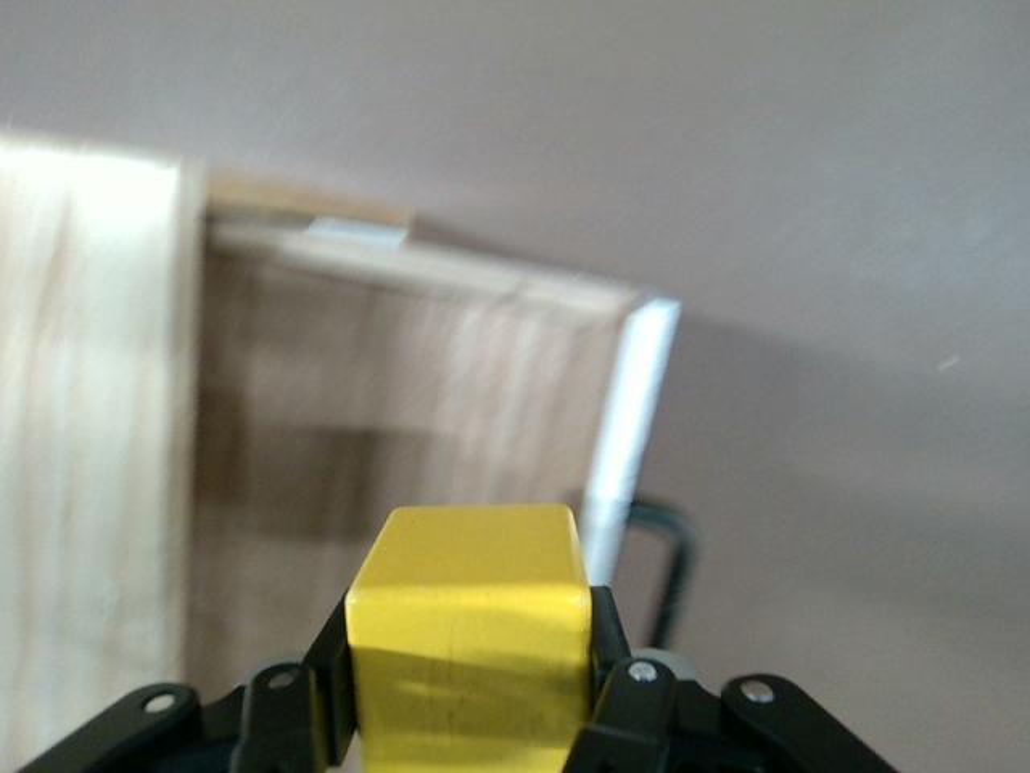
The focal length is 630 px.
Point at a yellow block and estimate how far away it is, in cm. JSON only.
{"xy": [470, 596], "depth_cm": 12.8}
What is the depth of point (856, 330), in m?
0.346
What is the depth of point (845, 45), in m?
0.323
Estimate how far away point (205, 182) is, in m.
0.196
